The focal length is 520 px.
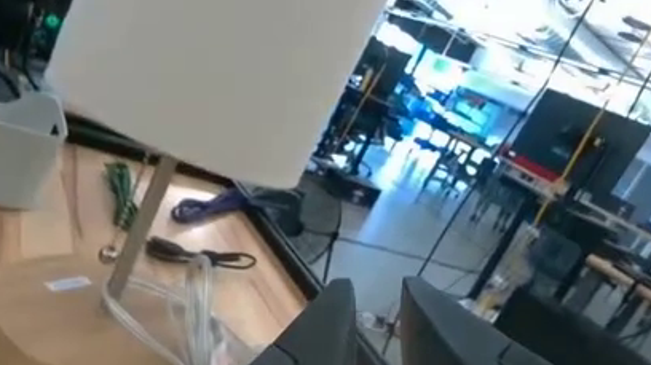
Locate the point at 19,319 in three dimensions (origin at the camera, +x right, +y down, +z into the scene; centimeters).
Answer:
(-18.4, 8.3, 30.8)

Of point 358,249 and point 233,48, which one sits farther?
point 358,249

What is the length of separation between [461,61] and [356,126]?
1.146 m

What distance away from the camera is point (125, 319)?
344mm

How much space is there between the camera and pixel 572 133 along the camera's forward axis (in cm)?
262.1

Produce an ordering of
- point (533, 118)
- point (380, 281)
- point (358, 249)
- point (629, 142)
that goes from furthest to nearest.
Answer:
point (358, 249) > point (380, 281) > point (533, 118) > point (629, 142)

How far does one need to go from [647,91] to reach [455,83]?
145.1 cm

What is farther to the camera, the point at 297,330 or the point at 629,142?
the point at 629,142

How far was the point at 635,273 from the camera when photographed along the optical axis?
2.315 metres

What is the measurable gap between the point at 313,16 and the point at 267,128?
0.061 m

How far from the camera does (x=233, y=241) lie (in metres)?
0.654

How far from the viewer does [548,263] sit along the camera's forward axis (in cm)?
264.5

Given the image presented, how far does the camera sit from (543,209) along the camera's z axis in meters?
2.616

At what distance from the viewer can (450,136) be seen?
4313mm

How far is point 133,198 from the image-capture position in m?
0.622

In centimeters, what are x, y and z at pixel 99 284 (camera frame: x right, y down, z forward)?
(-16.5, 7.5, 37.6)

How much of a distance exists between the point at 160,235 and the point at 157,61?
35.9cm

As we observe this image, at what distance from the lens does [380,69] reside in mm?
4211

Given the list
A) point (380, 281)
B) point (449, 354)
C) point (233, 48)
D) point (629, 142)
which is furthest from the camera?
point (380, 281)

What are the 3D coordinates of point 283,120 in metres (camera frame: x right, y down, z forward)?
(-0.022, -0.033, 0.279)

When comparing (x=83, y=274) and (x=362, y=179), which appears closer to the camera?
(x=83, y=274)

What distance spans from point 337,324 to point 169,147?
0.660 ft

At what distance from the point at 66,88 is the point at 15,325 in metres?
0.149
